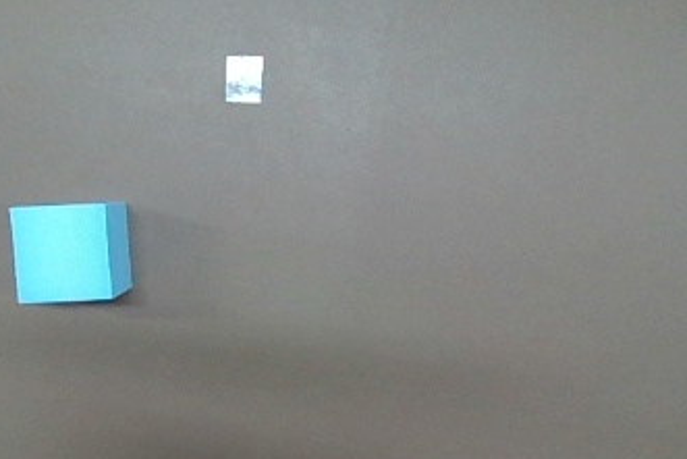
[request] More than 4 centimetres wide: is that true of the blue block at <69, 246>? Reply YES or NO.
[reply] YES
